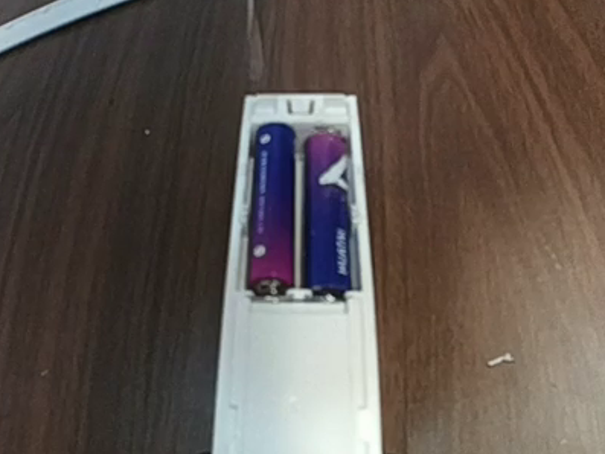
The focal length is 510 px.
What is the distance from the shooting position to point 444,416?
0.114 metres

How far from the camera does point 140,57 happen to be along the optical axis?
20.9cm

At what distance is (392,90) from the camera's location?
6.65 inches

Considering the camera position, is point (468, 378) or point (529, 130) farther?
point (529, 130)

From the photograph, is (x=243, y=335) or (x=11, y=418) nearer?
(x=243, y=335)

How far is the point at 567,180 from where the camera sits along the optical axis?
13.8cm

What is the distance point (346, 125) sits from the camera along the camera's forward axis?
12.5cm

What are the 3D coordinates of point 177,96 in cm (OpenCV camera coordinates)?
(-4.8, -5.0, 19.0)

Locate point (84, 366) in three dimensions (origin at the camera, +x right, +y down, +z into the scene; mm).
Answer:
(-64, 41, 138)

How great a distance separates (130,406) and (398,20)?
0.166 metres

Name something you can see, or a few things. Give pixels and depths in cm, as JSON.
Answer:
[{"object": "remote control", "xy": [296, 383], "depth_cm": 8.8}, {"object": "batteries", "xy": [304, 212], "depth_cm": 11.3}]

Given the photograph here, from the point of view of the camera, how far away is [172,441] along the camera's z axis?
4.82 inches

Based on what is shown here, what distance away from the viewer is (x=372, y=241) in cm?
14.1

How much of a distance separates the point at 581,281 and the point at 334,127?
0.253 feet

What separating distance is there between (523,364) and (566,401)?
14 mm

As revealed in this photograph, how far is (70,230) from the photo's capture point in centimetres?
16.5

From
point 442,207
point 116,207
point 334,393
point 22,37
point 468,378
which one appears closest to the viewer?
point 334,393

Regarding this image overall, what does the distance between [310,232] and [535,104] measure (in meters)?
0.099
